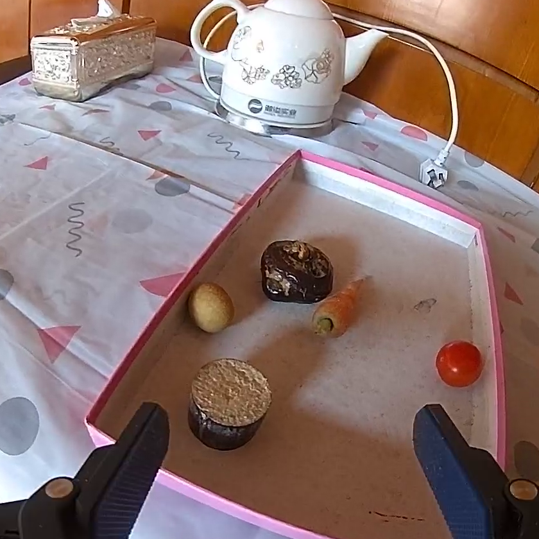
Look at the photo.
If x runs from the photo's left edge rightward, is the tomato at column 458, row 362's x minus the white kettle's x negative? Return JSON.

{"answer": "no"}

To stop the white kettle from being pushed sideways into the tomato at column 458, row 362, which side of the white kettle should a stopper go on, right or left, as the camera sees it? Return JSON.

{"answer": "right"}

Which would take more copies to span the length of a table: the tomato at column 458, row 362 or the silver tissue box at column 93, row 54? Return JSON.

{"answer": "the tomato"}

If this photo were cropped to just its left half, would most of the silver tissue box at column 93, row 54 survive the crop? Return JSON.

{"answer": "yes"}

Would a rightward swipe starting at the small yellow fruit at column 211, row 307, as seen by the camera, head toward the carrot? Return JSON.

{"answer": "yes"}

